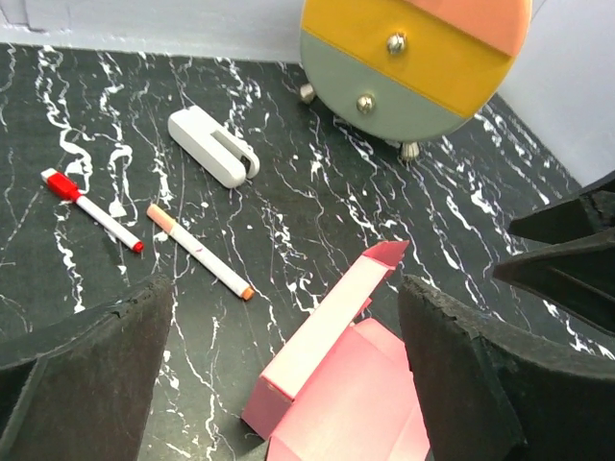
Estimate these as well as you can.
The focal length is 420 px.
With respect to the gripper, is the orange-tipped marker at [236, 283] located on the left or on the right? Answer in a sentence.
Relative to my fingers, the orange-tipped marker at [236, 283] is on my left.
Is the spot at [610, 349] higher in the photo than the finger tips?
No.
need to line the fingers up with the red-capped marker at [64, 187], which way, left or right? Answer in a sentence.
The red-capped marker at [64, 187] lies to the gripper's left.
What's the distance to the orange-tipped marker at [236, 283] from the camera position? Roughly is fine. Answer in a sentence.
Measured from the camera, the orange-tipped marker at [236, 283] is 35 cm away.
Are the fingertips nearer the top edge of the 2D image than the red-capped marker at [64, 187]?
No.
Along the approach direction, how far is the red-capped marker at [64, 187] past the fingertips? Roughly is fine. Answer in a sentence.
To be level with the red-capped marker at [64, 187], the gripper must still advance 18 cm.
